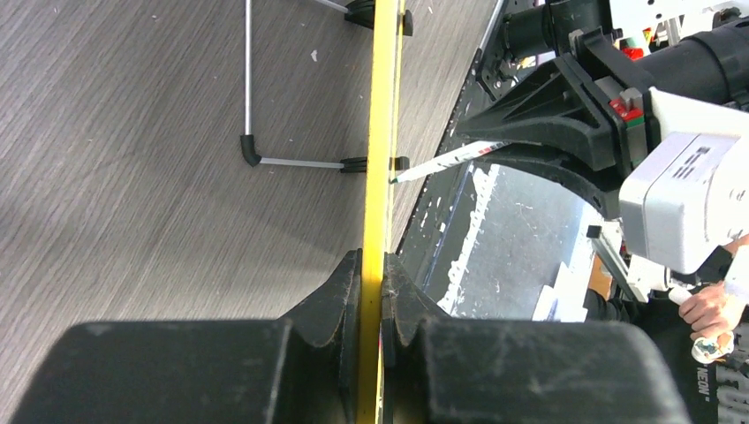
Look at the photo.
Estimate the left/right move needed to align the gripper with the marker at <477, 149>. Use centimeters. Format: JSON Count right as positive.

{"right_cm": 7}

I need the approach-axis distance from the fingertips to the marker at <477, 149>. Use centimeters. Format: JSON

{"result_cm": 12}

